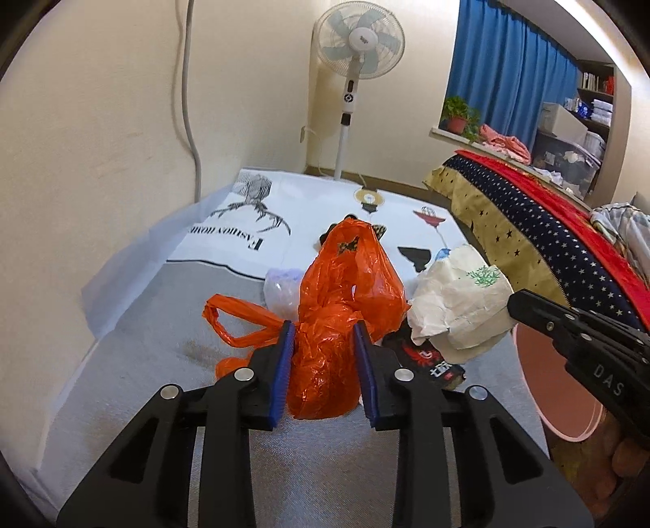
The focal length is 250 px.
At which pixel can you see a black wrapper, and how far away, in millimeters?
[427,358], 215 millimeters

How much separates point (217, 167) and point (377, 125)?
4.124 ft

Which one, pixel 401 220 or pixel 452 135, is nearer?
pixel 401 220

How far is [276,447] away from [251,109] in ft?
1.999

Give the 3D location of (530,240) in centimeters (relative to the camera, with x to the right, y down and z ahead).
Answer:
(50.4, -6.1, 45.8)

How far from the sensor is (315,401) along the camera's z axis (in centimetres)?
11.1

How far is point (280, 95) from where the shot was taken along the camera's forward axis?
2.140 feet

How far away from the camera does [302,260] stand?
33.4 centimetres

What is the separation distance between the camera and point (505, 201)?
0.582m

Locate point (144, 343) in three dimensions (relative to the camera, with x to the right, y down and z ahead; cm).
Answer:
(-17.8, 7.8, 19.0)

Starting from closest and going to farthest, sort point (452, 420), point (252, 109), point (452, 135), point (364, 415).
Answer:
1. point (452, 420)
2. point (364, 415)
3. point (252, 109)
4. point (452, 135)

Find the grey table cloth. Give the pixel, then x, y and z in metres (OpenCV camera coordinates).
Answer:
[142,362], at (-0.170, 0.091, 0.174)

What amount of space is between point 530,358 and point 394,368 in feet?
1.510

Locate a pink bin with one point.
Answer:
(549, 386)

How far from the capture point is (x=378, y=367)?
0.278 ft

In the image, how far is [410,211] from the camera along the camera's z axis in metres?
0.492

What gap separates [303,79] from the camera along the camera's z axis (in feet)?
2.922

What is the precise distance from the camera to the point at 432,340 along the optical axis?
176 millimetres

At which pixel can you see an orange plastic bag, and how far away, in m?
[349,284], 0.151 m

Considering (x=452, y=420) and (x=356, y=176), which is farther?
(x=356, y=176)

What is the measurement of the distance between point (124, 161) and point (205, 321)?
0.638ft
